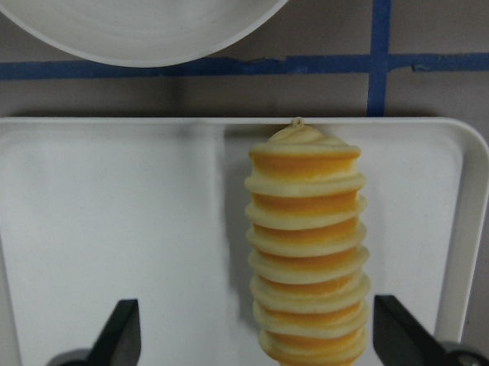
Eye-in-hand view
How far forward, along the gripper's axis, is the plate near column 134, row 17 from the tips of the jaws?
The plate near column 134, row 17 is 2.4 in ahead.
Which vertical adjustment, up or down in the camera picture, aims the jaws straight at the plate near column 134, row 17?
Up, as the camera sees it.
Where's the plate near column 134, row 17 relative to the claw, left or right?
Hmm, left.
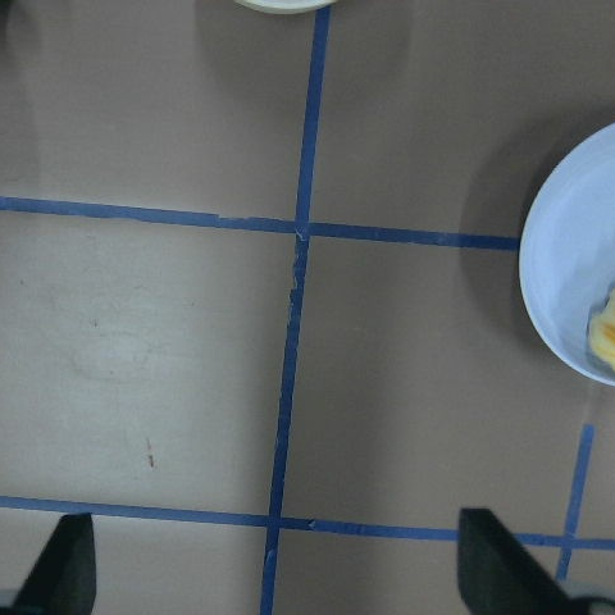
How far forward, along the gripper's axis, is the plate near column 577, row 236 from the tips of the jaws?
The plate near column 577, row 236 is 11.7 in ahead.
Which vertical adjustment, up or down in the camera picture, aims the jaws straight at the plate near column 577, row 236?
Up, as the camera sees it.
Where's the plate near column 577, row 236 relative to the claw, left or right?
Hmm, right.
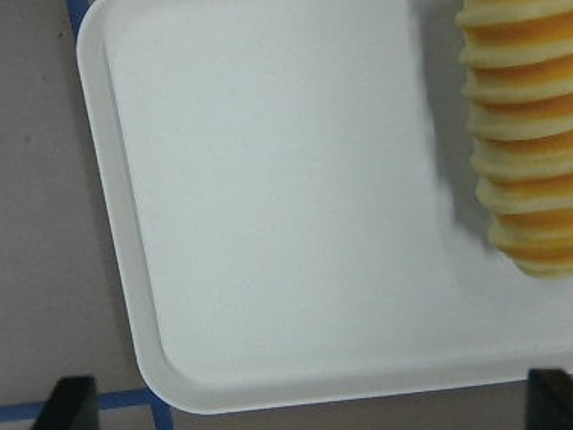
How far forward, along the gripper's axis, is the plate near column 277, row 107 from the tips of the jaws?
The plate near column 277, row 107 is 7.0 in ahead.
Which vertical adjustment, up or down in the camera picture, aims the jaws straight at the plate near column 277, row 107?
Up, as the camera sees it.
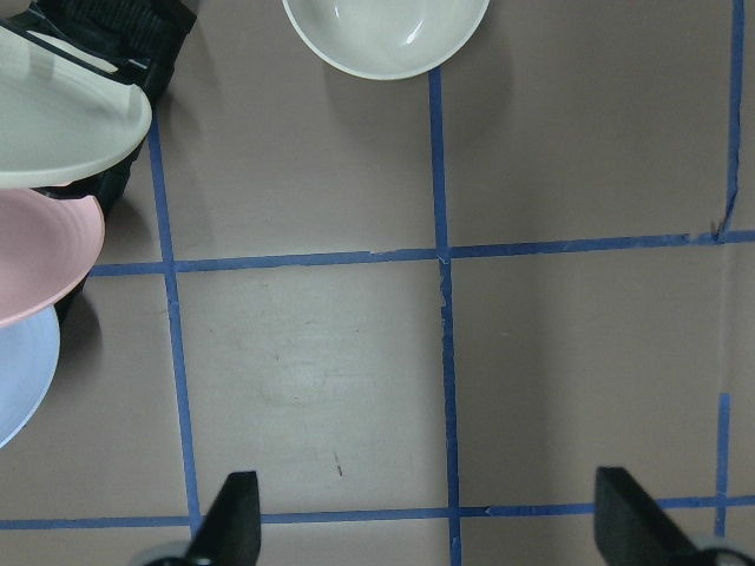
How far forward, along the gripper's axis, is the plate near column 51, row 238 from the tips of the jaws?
The plate near column 51, row 238 is 11.1 in ahead.
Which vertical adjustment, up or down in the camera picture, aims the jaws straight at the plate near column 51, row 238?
Up, as the camera sees it.
